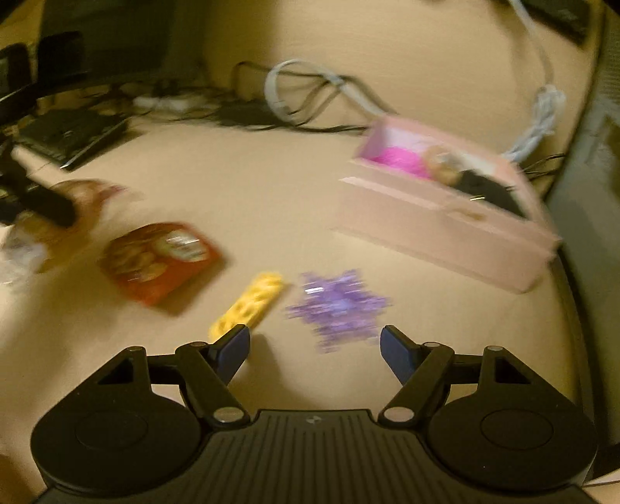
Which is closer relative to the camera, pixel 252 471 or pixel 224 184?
pixel 252 471

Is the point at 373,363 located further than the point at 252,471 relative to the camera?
Yes

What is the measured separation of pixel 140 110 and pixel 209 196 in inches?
14.54

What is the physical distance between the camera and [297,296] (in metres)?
0.19

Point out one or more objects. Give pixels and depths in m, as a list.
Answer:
- yellow brick (248, 304): 0.176 m
- purple spiky toy (337, 306): 0.193 m
- open pink box (445, 209): 0.211 m
- red snack packet (159, 259): 0.177 m

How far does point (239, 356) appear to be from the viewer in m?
0.11

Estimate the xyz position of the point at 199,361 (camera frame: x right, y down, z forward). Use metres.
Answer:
(-0.036, 0.030, 0.078)

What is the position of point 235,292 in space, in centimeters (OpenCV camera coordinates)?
(-5.6, 2.2, 18.7)

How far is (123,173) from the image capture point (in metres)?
0.26

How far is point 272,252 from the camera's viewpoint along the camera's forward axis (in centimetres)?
21.9

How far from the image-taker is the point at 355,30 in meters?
0.33

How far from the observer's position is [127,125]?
0.35 meters

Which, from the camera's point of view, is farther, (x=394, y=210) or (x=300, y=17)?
(x=300, y=17)

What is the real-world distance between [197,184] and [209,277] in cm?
11.9

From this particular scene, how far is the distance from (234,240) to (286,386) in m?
0.12

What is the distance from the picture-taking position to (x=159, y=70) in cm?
29.0

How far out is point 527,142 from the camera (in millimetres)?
323

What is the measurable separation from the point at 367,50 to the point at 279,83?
0.15 metres
